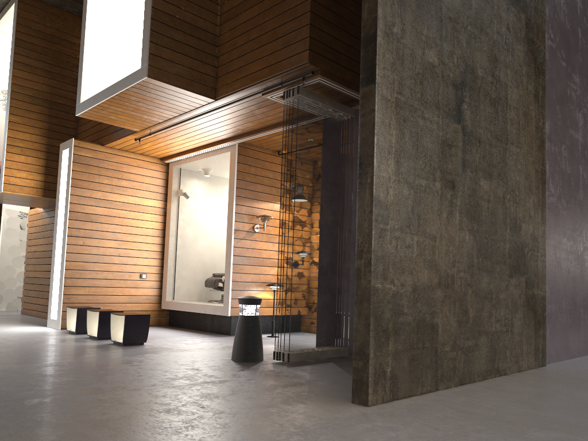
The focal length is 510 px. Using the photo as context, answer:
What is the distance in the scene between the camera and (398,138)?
154 inches

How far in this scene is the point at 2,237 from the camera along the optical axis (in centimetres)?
1125

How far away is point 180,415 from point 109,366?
196cm

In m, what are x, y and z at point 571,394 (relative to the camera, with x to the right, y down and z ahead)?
(2.33, 1.25, 4.27)

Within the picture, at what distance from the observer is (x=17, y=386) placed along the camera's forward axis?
150 inches

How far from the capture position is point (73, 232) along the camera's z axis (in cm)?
821

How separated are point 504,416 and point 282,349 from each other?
2524mm

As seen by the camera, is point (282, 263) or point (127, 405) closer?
point (127, 405)

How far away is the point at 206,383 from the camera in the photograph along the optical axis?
4162mm

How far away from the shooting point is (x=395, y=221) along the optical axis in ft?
12.6

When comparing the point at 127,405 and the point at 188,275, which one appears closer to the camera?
the point at 127,405

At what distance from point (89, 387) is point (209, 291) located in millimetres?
5937

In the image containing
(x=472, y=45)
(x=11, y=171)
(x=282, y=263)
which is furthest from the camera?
(x=11, y=171)

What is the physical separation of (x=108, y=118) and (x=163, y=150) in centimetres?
168

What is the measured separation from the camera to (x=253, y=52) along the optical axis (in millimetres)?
5789

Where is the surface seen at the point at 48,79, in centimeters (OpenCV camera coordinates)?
(-441, -299, 914)

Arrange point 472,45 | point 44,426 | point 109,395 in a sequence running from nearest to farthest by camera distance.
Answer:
point 44,426, point 109,395, point 472,45

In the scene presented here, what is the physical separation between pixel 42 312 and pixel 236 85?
6717 millimetres

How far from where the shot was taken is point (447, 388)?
4.30 m

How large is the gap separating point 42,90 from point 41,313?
4.27 m

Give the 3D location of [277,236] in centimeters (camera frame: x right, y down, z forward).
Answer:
(-28, -16, 855)

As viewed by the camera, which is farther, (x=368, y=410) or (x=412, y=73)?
(x=412, y=73)

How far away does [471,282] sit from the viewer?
4655 mm
